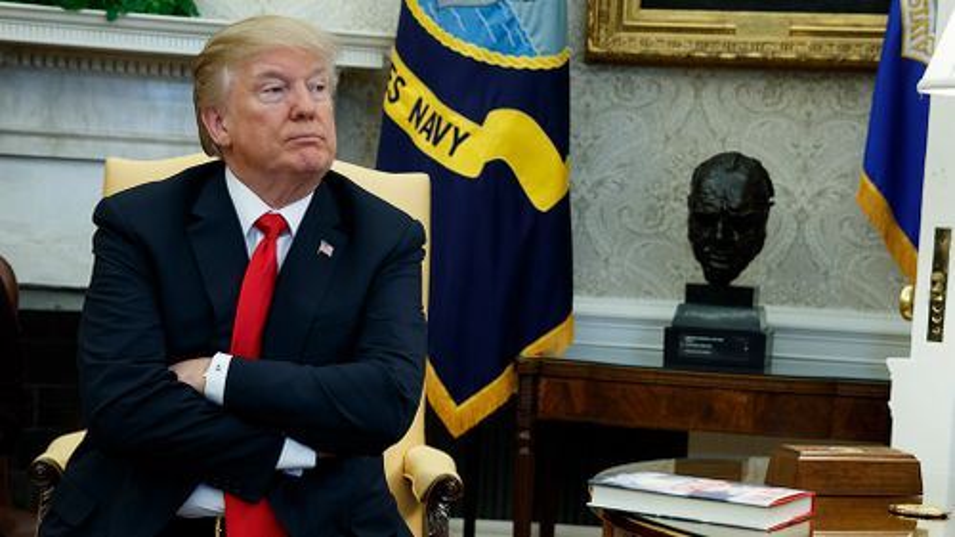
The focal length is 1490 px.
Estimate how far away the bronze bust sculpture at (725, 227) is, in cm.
405.1
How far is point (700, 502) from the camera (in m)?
2.229
